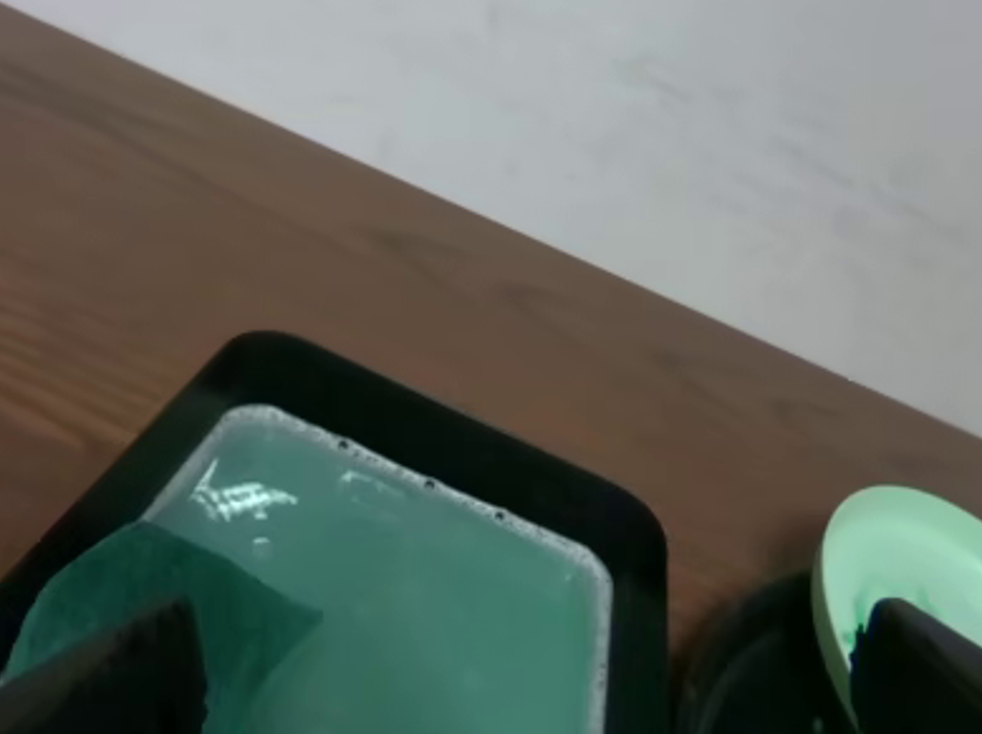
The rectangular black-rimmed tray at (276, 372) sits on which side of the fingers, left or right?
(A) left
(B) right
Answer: A
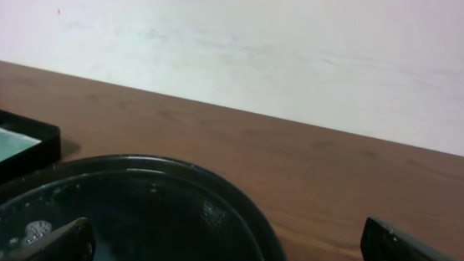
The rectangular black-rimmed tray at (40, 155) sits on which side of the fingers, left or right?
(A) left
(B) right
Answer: A
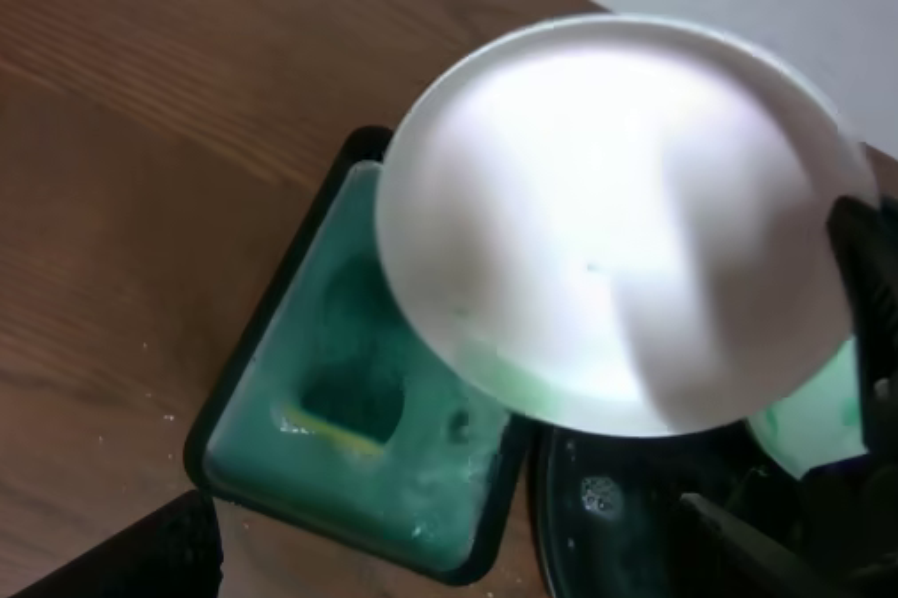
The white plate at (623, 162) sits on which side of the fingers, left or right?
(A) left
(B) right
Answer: B
